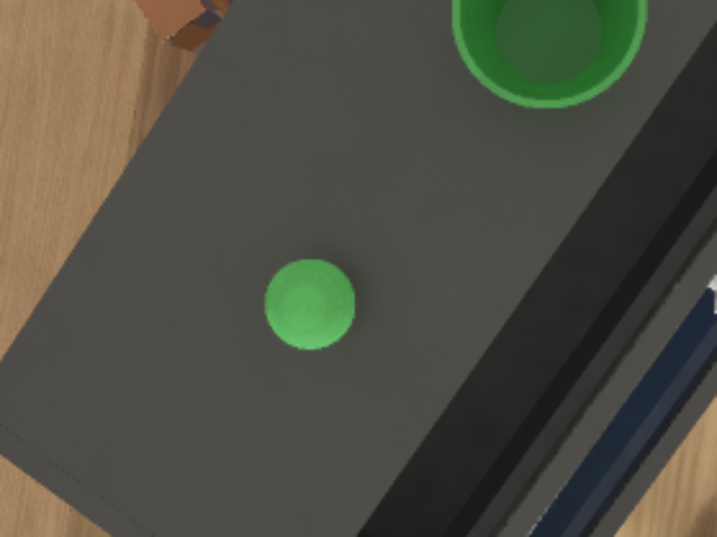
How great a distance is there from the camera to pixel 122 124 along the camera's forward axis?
1848mm

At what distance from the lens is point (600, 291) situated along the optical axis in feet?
2.74

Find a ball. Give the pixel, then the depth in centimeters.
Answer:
(309, 304), 64.9 centimeters

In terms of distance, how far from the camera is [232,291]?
693 mm

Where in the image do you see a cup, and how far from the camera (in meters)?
(548, 11), 0.663 meters

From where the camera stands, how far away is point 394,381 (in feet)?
2.25

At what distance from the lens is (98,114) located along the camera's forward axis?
1.85m
